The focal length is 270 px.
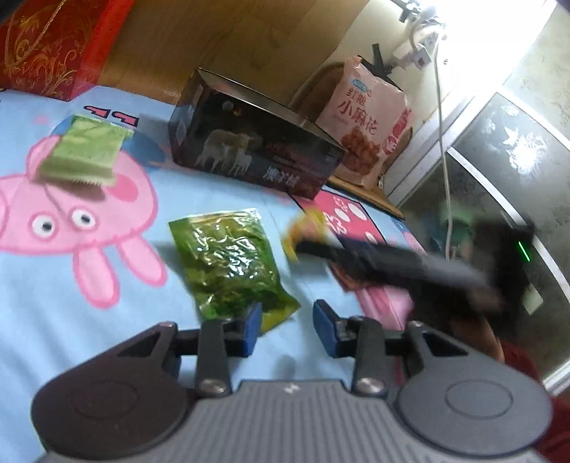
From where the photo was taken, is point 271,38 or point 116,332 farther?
point 271,38

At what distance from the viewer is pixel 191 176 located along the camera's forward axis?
0.784 ft

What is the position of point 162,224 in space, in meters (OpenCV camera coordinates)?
(-0.094, -0.015, 0.176)

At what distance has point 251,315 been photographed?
11.7 centimetres

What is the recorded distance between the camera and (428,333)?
0.277 ft

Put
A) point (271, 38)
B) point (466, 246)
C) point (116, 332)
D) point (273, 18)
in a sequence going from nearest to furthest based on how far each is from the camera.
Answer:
1. point (116, 332)
2. point (273, 18)
3. point (271, 38)
4. point (466, 246)

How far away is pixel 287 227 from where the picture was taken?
0.905ft

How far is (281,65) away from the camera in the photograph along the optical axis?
405 millimetres

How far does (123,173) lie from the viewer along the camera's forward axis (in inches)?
7.21

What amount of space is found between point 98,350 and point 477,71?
3.168ft

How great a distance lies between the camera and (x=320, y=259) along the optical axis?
0.658 ft

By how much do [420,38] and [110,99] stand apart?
1.950ft

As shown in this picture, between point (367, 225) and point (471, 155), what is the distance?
0.470 metres

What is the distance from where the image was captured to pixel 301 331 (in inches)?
7.32

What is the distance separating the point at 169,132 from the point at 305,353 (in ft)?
0.929

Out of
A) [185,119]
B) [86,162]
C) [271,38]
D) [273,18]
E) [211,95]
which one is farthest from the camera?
[271,38]

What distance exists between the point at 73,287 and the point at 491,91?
943 mm

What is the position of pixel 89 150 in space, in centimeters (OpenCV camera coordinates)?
(-15.1, -7.1, 14.6)

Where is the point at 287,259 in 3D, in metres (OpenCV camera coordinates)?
(-0.004, 0.013, 0.235)

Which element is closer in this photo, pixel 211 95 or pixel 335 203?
pixel 211 95

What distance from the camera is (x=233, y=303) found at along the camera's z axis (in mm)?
151

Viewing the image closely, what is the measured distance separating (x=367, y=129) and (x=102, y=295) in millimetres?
514

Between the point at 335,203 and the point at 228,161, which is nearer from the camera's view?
the point at 228,161
